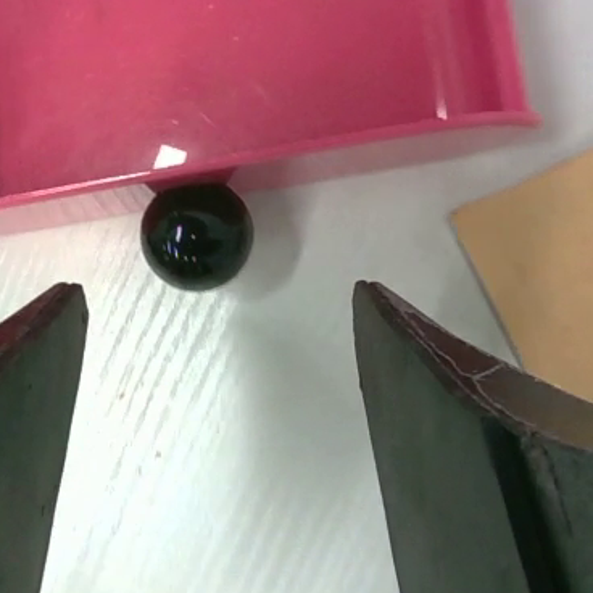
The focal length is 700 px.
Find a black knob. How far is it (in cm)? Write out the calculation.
Position in the image: (194, 223)
Opposite edges: (142, 237), (252, 237)
Size in the image = 252 - 142 = 110 px
Actual size ~ 2.9 cm
Depth = focal length * actual size / size in the image = 700 * 2.9 / 110 = 18.5 cm
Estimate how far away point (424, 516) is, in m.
0.099
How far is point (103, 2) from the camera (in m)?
0.223
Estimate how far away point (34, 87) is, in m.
0.226
